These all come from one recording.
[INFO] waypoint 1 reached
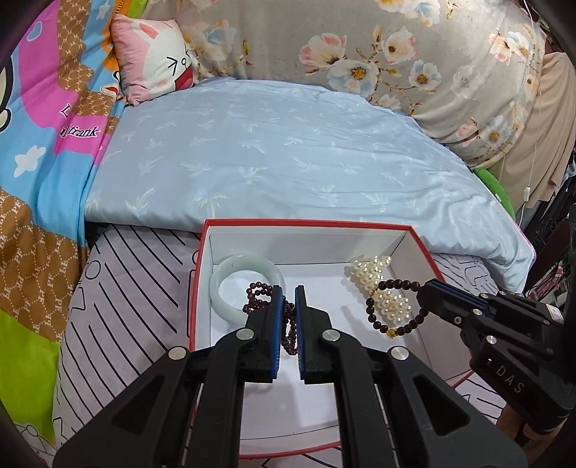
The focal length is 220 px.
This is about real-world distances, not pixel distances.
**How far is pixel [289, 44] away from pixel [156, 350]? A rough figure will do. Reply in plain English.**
distance from pixel [289, 44] to pixel [156, 350] is roughly 985 millimeters

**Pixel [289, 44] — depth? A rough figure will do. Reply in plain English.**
The z-distance from the camera to pixel [289, 44] is 632 millimeters.

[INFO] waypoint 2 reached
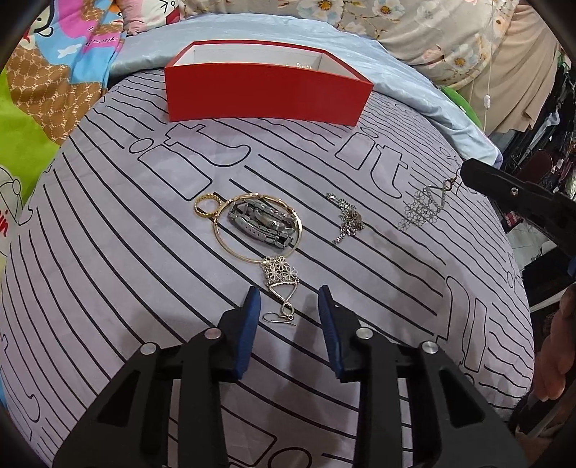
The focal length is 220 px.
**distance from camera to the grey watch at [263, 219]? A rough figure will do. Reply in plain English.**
From where the picture was taken, the grey watch at [263, 219] is about 142 millimeters away.

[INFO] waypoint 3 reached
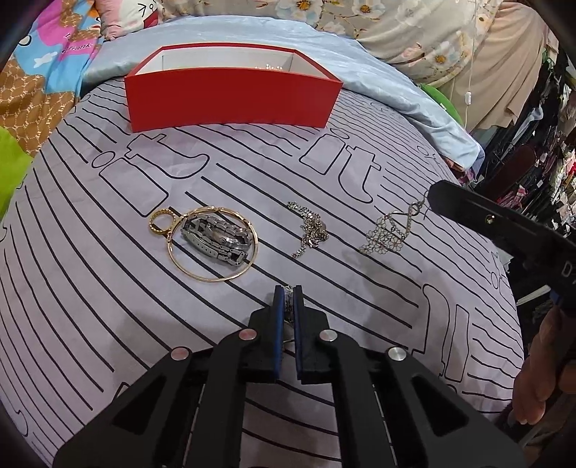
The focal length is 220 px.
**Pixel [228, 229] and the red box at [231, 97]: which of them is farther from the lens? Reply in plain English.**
Seen from the camera, of pixel [228, 229] and the red box at [231, 97] the further one is the red box at [231, 97].

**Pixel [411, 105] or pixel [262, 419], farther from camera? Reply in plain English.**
Out of pixel [411, 105] and pixel [262, 419], the one further from the camera is pixel [411, 105].

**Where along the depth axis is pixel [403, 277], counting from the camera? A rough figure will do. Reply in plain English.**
The estimated depth of pixel [403, 277] from the camera is 164 millimeters.

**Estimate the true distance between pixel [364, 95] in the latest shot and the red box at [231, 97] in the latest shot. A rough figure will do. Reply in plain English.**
Measured in 3D, the distance from pixel [364, 95] in the latest shot to the red box at [231, 97] in the latest shot is 350 millimeters.

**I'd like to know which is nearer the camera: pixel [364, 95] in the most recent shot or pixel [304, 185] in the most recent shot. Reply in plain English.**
Looking at pixel [364, 95] in the most recent shot and pixel [304, 185] in the most recent shot, what sits nearer the lens is pixel [304, 185] in the most recent shot.

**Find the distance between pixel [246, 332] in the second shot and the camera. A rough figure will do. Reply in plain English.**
Seen from the camera, pixel [246, 332] in the second shot lies at a depth of 86 millimeters.

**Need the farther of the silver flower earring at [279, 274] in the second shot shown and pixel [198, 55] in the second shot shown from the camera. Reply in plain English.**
Checking the silver flower earring at [279, 274] in the second shot shown against pixel [198, 55] in the second shot shown, the farther from the camera turns out to be pixel [198, 55] in the second shot shown.

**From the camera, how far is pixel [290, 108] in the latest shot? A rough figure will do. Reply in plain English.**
Pixel [290, 108] in the latest shot has a depth from the camera of 215 millimeters.

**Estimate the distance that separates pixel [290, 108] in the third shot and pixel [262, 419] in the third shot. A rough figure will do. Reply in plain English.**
The vector from pixel [290, 108] in the third shot to pixel [262, 419] in the third shot has a length of 270 millimeters.

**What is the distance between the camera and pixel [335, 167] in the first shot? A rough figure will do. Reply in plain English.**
The estimated depth of pixel [335, 167] in the first shot from the camera is 358 millimeters.

